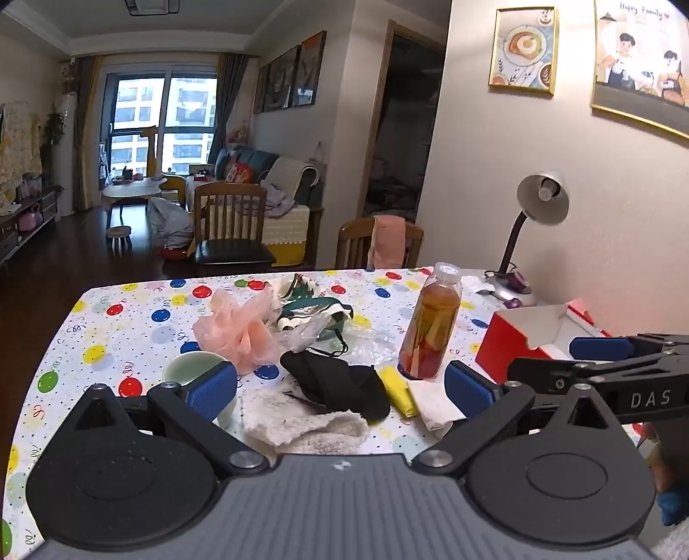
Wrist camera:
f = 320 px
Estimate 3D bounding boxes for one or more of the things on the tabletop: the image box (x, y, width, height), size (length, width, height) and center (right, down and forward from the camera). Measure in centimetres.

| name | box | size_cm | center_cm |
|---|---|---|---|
| yellow packet | [377, 365, 42, 53] | [8.4, 2.9, 2.5] | [7.1, 15.6, 42.0] |

